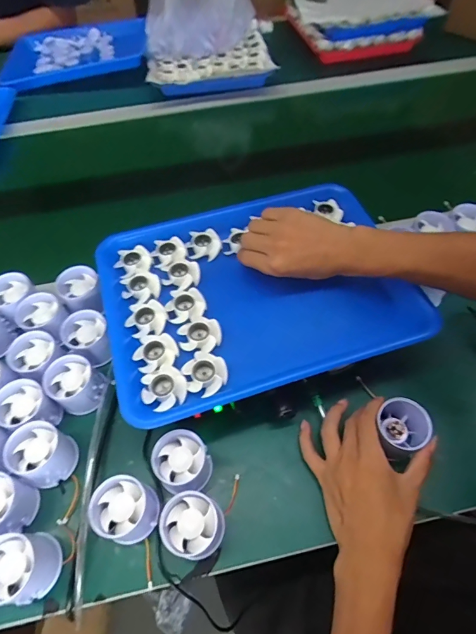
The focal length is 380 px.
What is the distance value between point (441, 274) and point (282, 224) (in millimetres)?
161

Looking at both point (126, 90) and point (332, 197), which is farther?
point (126, 90)

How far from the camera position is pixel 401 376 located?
46.2cm

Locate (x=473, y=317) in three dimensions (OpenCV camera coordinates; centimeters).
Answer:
(30.6, 0.0, 49.7)

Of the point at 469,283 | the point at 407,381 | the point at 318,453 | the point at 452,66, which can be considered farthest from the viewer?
the point at 452,66

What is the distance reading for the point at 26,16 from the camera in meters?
0.99

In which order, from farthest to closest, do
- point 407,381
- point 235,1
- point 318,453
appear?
point 235,1 → point 407,381 → point 318,453

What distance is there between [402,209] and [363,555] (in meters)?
0.99

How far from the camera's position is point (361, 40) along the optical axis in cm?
87.9

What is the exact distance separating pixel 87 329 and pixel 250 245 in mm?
221

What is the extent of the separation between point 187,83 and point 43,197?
0.39 m

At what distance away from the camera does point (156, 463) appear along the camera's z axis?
1.234ft

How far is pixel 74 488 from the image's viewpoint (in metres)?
0.40

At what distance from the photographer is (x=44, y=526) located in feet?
1.26

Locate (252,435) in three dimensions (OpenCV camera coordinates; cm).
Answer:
(1.7, 13.4, 43.0)

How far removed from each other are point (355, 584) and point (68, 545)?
27.4 centimetres

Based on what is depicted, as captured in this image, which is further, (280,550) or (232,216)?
(232,216)

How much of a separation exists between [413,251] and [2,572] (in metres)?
0.48

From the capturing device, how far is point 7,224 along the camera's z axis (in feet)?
2.69

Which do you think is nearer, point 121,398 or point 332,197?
point 121,398

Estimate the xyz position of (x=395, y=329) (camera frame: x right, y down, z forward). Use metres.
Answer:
(0.174, 0.014, 0.421)

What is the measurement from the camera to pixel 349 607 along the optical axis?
0.32 meters

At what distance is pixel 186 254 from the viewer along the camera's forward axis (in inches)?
18.92
